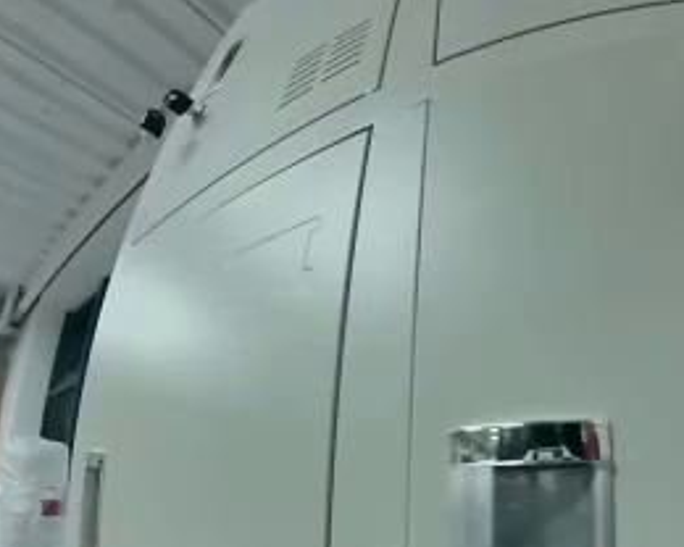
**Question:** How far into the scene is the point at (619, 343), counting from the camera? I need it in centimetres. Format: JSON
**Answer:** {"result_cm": 8.3}

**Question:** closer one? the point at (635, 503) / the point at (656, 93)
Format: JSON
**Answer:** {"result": "point at (635, 503)"}

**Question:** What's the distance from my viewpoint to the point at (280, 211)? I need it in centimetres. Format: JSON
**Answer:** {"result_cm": 21.4}

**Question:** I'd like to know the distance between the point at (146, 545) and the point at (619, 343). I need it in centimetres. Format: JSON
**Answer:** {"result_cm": 23.5}

